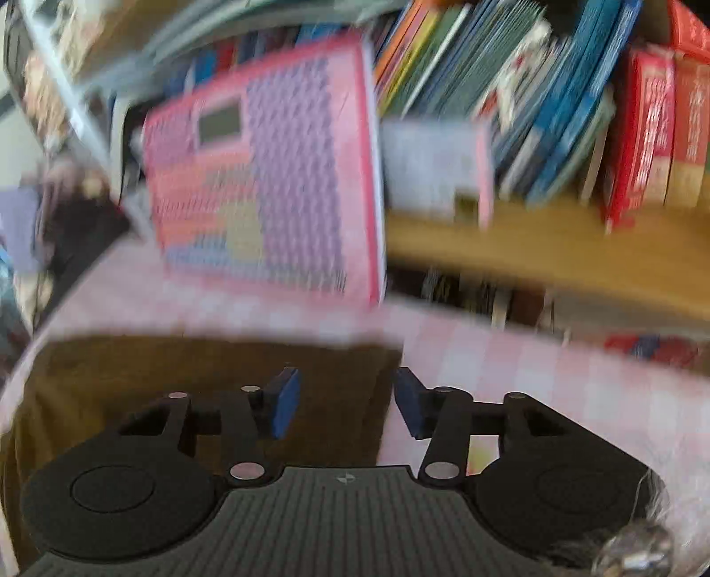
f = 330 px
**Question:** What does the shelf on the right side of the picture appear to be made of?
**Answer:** The shelf appears to be made of wood.

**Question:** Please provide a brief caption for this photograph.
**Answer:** Gripper facing a cluttered bookshelf

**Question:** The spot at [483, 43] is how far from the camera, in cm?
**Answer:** 16.7 cm

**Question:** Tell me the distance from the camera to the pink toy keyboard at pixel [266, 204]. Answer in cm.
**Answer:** 29.8 cm

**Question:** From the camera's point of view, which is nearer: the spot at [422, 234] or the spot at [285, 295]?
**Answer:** The spot at [422, 234]

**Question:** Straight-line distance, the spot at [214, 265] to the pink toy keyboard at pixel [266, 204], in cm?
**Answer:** 11.5 cm

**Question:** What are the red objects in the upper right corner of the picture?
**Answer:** They appear to be thick books standing on a shelf.

